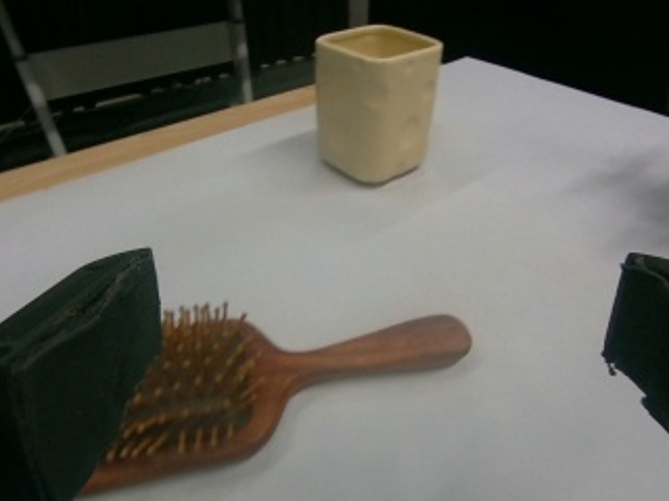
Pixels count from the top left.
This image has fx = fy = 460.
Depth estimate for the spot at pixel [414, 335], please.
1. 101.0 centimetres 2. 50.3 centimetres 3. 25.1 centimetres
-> 3. 25.1 centimetres
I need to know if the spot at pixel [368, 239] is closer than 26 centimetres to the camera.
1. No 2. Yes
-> 1. No
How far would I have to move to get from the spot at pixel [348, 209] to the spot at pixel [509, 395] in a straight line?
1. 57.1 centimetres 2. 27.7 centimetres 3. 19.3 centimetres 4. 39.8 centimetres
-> 3. 19.3 centimetres
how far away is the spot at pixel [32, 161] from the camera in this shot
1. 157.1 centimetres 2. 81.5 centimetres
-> 1. 157.1 centimetres
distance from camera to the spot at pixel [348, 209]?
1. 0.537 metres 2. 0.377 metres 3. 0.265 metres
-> 2. 0.377 metres
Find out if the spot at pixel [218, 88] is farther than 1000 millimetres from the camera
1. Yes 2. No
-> 1. Yes
